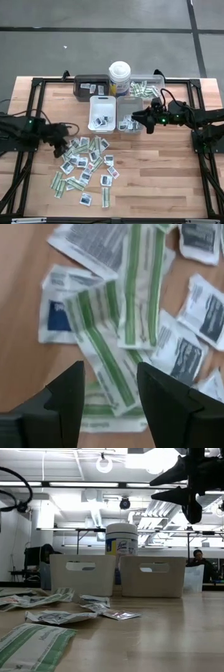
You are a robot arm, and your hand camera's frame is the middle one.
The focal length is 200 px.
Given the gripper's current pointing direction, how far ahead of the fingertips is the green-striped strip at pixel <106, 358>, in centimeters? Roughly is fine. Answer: 2 centimeters
